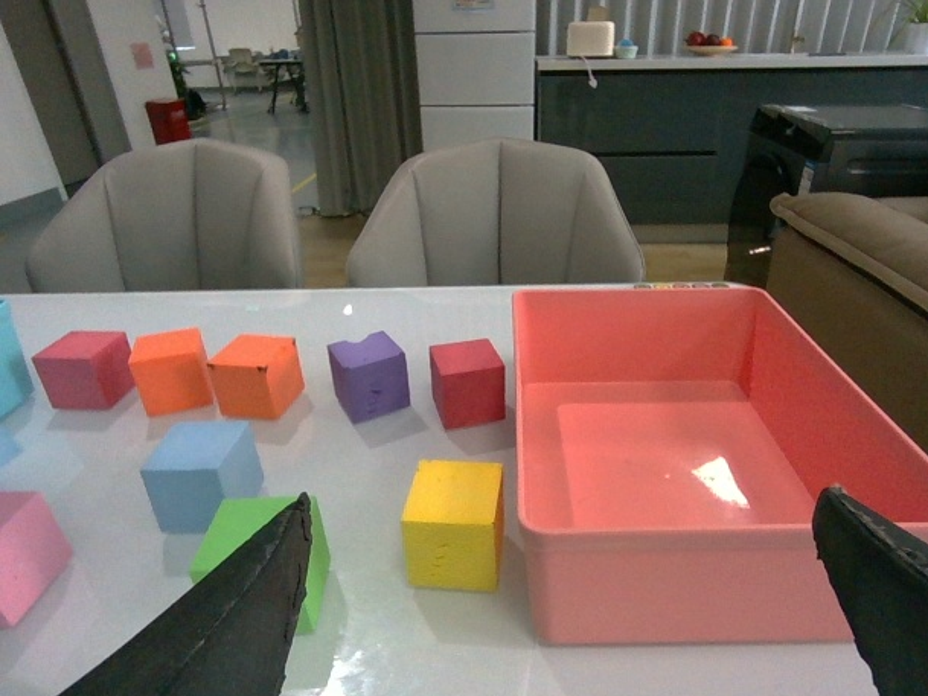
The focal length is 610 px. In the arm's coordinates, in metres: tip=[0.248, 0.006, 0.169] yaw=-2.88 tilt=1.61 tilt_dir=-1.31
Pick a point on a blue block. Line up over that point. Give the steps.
Blue block: pixel (204, 463)
Spot straight below the gripper: below the image
Gap right in the image: about -0.219 m
Gap up in the image: about 0.273 m
Image right, in the arm's axes = (cos(yaw), sin(yaw)) = (cos(-2.88), sin(-2.88)) = (-0.966, -0.259)
Image up, in the arm's axes = (-sin(yaw), cos(yaw)) = (0.259, -0.966)
Move = gap right * image right + gap up * image up = -0.219 * (-0.966, -0.259) + 0.273 * (0.259, -0.966) = (0.282, -0.207) m
Goal = tip + move = (0.248, 0.006) + (0.282, -0.207) = (0.530, -0.201) m
Distance to move = sqrt(0.282^2 + (-0.207)^2) = 0.350 m
Lined up to begin with (within 0.02 m)? 0.350 >= 0.02, so no
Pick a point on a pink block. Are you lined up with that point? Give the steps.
Pink block: pixel (35, 549)
Spot straight below the gripper: below the image
Gap right in the image: about -0.320 m
Gap up in the image: about 0.222 m
Image right, in the arm's axes = (cos(yaw), sin(yaw)) = (cos(-2.88), sin(-2.88)) = (-0.966, -0.259)
Image up, in the arm's axes = (-sin(yaw), cos(yaw)) = (0.259, -0.966)
Move = gap right * image right + gap up * image up = -0.320 * (-0.966, -0.259) + 0.222 * (0.259, -0.966) = (0.367, -0.132) m
Goal = tip + move = (0.248, 0.006) + (0.367, -0.132) = (0.615, -0.126) m
Distance to move = sqrt(0.367^2 + (-0.132)^2) = 0.390 m
Lined up (within 0.02 m)? 0.390 >= 0.02, so no
